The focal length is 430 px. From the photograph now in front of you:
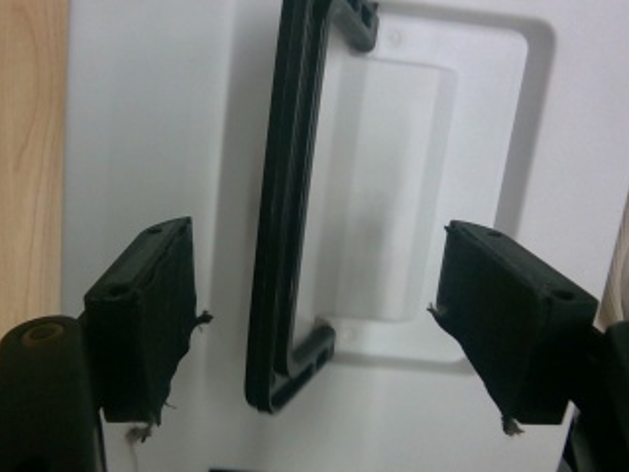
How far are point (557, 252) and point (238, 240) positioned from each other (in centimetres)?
10.2

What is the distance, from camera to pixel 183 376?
137 mm

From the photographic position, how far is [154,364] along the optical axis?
0.248ft

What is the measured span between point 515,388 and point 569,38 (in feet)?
0.356

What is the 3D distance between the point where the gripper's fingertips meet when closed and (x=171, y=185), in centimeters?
5.2

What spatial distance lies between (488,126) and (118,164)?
11.5cm

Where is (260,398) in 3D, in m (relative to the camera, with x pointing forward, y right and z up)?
(0.100, -0.013, -0.038)

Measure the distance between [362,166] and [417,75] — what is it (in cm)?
3.2

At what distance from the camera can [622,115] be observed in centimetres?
13.7

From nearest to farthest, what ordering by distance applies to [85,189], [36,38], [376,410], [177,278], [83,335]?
[83,335] < [177,278] < [85,189] < [376,410] < [36,38]

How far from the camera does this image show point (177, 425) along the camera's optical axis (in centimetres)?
14.0

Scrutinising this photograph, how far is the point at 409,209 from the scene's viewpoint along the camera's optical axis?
13.7cm

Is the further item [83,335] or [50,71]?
[50,71]

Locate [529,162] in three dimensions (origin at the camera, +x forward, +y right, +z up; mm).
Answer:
(138, 66, 23)

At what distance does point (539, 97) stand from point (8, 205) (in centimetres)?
29.5

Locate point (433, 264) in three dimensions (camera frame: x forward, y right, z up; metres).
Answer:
(0.142, 0.038, -0.009)

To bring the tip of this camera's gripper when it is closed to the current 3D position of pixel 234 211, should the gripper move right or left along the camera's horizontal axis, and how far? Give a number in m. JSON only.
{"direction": "left", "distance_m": 0.026}

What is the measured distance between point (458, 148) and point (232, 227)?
7.5 centimetres

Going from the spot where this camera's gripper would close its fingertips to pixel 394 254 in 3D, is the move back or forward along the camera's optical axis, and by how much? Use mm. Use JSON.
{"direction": "forward", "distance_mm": 25}

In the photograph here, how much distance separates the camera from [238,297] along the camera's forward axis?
0.443ft

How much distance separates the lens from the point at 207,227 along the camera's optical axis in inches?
5.14

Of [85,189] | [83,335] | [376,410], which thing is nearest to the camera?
[83,335]

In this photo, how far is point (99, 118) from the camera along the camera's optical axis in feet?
0.404

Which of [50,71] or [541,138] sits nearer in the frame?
[541,138]

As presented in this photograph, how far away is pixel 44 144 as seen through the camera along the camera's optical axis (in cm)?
25.3

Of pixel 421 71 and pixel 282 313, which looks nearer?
pixel 282 313

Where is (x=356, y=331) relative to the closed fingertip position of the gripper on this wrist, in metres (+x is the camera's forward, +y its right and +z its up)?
(0.030, 0.013, -0.025)
